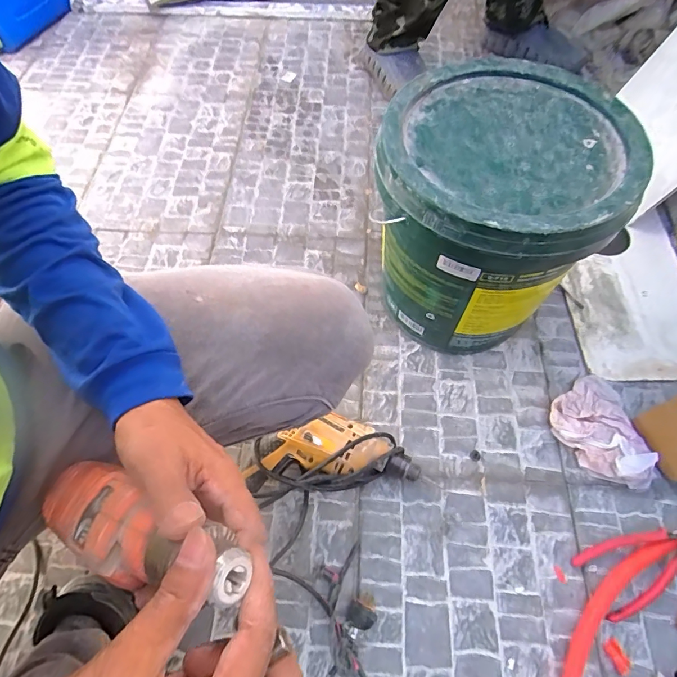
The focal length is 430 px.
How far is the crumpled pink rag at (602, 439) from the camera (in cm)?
64.5
